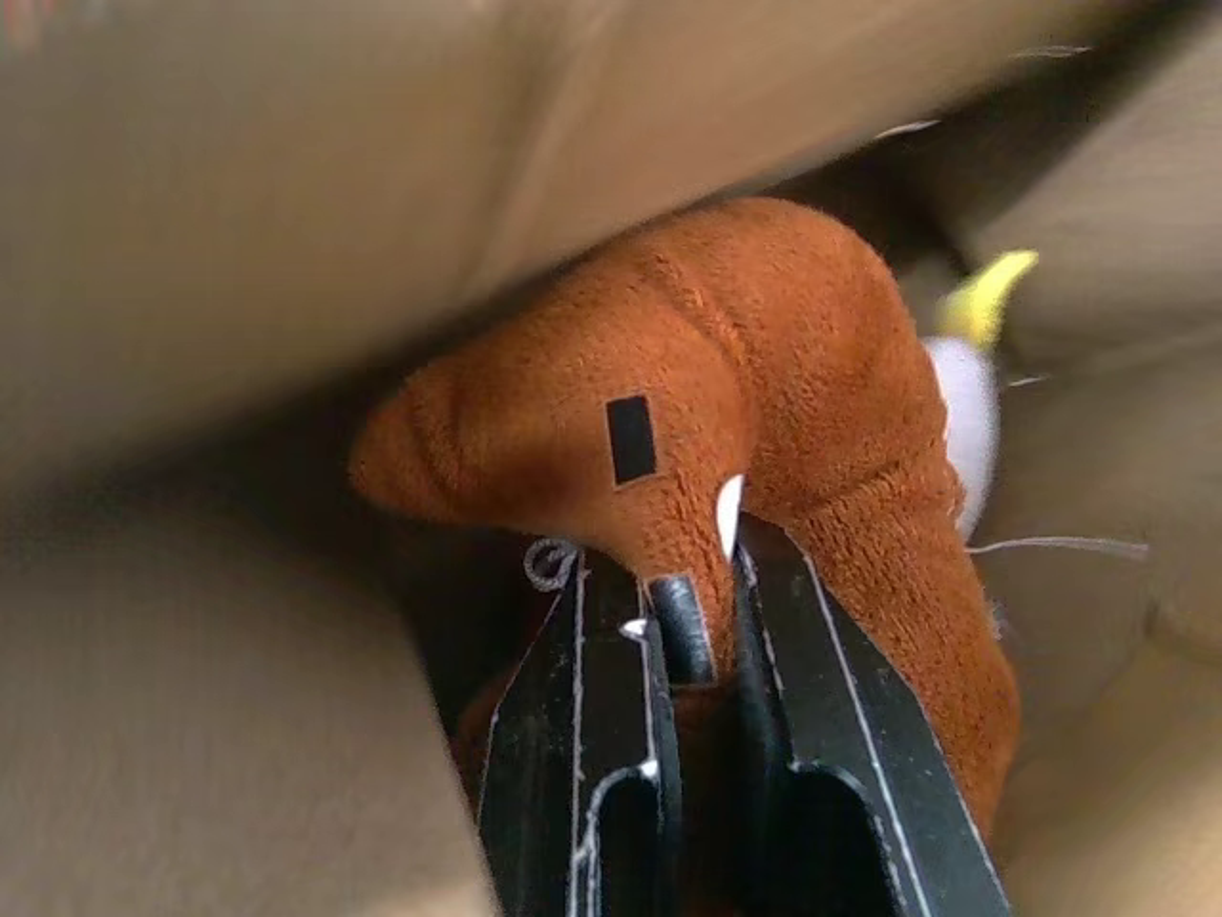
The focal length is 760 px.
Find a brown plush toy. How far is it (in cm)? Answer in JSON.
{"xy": [736, 339], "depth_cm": 9.0}
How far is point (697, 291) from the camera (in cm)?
9.0
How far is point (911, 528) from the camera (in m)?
0.101
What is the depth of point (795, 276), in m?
0.096
